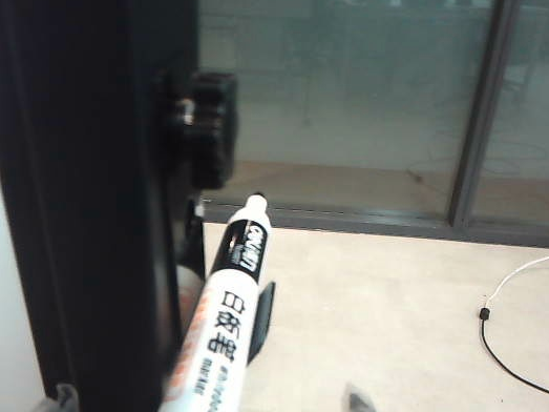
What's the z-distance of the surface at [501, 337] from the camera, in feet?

about 4.8 feet

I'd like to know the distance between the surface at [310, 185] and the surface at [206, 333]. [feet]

about 6.1 feet

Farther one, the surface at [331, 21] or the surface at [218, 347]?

the surface at [331, 21]

